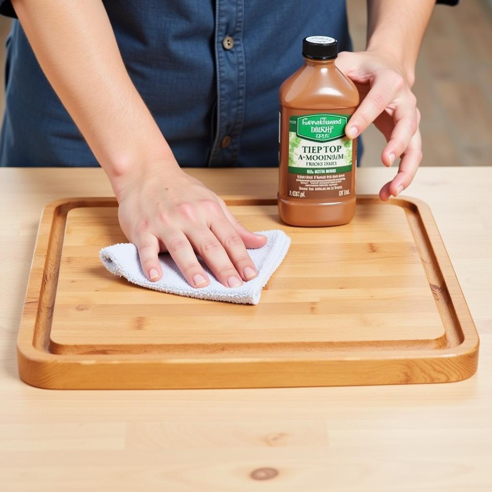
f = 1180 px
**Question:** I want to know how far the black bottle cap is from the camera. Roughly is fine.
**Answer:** 1.2 m

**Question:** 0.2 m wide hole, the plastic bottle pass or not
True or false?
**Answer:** True

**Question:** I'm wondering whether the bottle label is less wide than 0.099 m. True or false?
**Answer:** True

